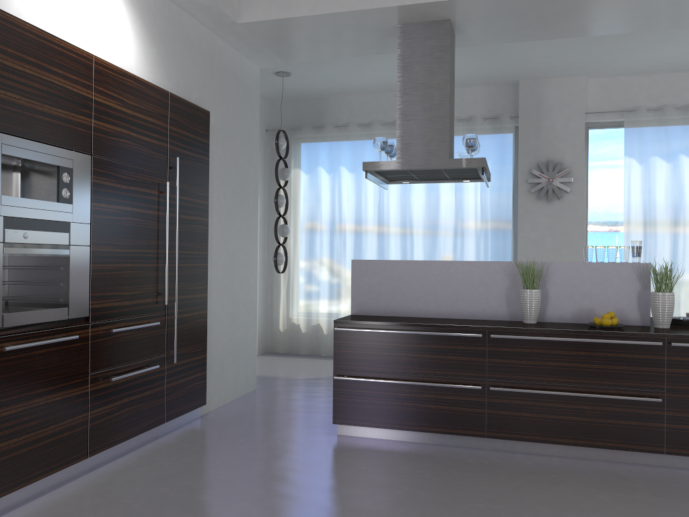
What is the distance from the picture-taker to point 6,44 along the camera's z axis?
2.95m

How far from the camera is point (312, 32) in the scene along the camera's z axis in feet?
16.4

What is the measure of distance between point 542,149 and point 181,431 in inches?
205

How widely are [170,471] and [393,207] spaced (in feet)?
15.9

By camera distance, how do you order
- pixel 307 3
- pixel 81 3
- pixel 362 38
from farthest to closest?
pixel 362 38 > pixel 307 3 > pixel 81 3

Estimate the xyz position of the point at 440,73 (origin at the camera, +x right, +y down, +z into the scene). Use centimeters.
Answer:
(76, -146, 471)

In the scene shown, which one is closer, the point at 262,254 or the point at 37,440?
the point at 37,440

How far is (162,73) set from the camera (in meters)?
4.34

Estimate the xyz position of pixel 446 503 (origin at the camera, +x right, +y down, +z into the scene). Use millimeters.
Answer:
(546, 1309, 3193)

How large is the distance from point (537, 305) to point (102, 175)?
3046 mm

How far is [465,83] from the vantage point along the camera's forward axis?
740cm

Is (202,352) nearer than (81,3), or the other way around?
(81,3)

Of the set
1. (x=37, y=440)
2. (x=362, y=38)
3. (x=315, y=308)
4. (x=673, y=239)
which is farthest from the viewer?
(x=315, y=308)

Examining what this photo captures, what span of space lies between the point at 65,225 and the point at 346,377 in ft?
6.96

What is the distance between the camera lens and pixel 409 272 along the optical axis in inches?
185

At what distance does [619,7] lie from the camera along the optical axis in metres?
4.44

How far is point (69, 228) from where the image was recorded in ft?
11.1

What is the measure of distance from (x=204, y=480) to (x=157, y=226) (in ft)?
5.73

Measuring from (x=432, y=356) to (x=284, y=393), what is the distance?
6.84 feet

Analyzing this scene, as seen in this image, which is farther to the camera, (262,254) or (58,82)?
(262,254)

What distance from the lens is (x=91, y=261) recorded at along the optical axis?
140 inches

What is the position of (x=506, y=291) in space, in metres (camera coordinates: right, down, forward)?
(1.22, 0.25, 4.49)

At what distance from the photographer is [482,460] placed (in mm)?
3881
